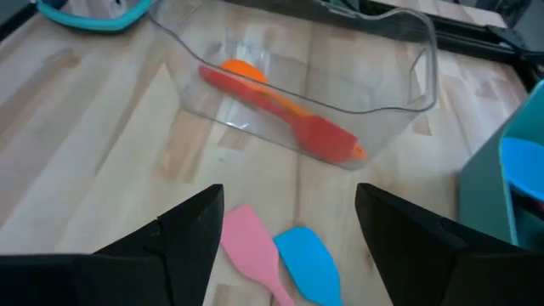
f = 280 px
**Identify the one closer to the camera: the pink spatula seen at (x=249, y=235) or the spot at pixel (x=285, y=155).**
The pink spatula seen at (x=249, y=235).

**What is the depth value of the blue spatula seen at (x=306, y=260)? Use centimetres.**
23.2 centimetres.

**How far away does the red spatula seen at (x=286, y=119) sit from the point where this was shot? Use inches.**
10.4 inches.

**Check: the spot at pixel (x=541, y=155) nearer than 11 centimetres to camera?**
No.

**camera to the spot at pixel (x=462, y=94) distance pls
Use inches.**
15.6 inches.

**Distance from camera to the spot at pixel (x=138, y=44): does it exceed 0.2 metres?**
Yes.

